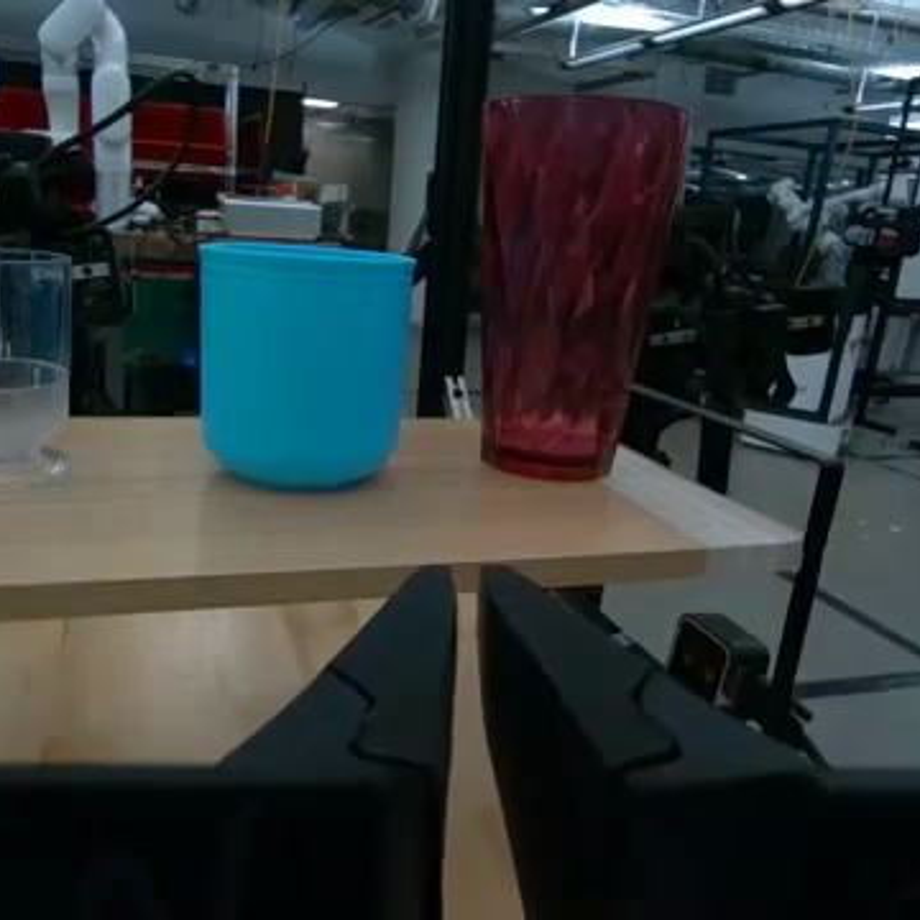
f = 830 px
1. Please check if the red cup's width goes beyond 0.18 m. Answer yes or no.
no
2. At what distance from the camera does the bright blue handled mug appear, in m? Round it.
about 0.30 m
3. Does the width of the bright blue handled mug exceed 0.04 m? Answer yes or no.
yes
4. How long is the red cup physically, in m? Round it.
about 0.16 m
